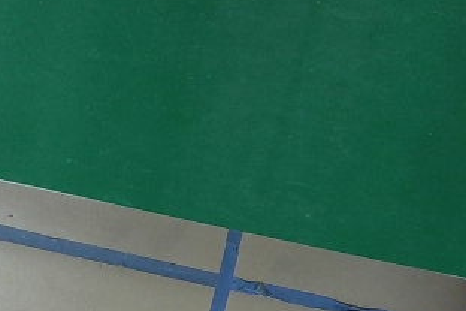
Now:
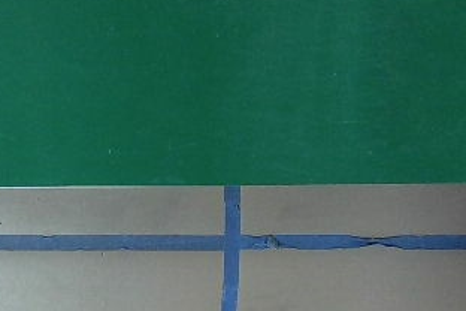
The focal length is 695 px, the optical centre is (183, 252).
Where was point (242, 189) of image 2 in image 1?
[243, 234]
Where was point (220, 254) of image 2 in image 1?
[210, 290]
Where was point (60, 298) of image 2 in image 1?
[51, 298]
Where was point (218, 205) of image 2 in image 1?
[219, 244]
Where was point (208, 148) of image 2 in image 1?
[225, 192]
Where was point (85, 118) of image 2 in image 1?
[119, 140]
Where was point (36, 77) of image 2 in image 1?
[83, 92]
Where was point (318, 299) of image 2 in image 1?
out of view
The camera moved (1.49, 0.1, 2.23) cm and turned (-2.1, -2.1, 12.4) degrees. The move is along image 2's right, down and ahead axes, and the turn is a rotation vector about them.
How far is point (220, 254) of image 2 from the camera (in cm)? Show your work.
In image 1: (210, 290)
Lens distortion: small
With the camera's turn undone = (210, 290) rotated by (2.1, 2.1, -12.4) degrees = (240, 255)
Shift in x = 240 − 220 = 20 px
Pixels from centre = 240 − 183 = 57 px
Depth = (focal length × move right − pixels from centre × move ahead) ÷ shift = (695 × 1.49 − 57 × 2.23) ÷ 20 = (1035.55 − 127.11) ÷ 20 = 908.44 ÷ 20 = 45.4 cm
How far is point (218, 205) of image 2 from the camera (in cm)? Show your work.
In image 1: (219, 244)
Lens distortion: small
With the camera's turn undone = (219, 244) rotated by (2.1, 2.1, -12.4) degrees = (239, 208)
Shift in x = 239 − 218 = 21 px
Pixels from centre = 239 − 183 = 56 px
Depth = (focal length × move right − pixels from centre × move ahead) ÷ shift = (695 × 1.49 − 56 × 2.23) ÷ 21 = (1035.55 − 124.88) ÷ 21 = 910.67 ÷ 21 = 43.4 cm
